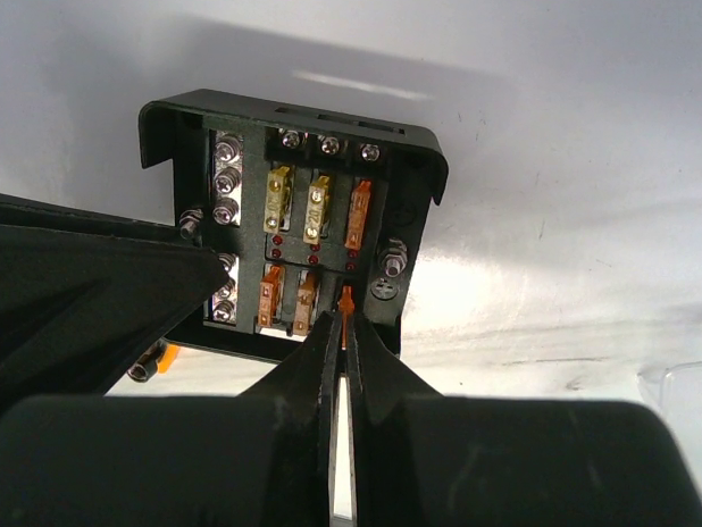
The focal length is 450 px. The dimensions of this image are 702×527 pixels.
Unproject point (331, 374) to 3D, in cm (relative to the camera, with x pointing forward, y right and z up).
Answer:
(9.0, -0.4, -2.2)

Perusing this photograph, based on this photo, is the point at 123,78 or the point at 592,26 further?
the point at 123,78

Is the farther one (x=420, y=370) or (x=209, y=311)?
(x=420, y=370)

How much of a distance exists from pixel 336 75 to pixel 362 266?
2.46 inches

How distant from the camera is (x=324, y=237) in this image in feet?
0.476

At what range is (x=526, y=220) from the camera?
0.160 m

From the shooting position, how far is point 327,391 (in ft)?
0.265

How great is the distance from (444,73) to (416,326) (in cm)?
9.8

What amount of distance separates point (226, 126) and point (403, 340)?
111 millimetres

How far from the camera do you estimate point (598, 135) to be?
144mm

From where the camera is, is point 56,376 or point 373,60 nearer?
point 56,376

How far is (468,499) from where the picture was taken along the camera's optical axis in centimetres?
2.9

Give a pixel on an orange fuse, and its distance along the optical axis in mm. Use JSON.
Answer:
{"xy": [345, 301], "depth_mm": 153}

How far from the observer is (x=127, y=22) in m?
0.143

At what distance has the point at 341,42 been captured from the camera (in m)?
0.139

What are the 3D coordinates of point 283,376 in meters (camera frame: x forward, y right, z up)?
(0.088, -0.013, -0.022)

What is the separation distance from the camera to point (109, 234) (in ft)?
0.452
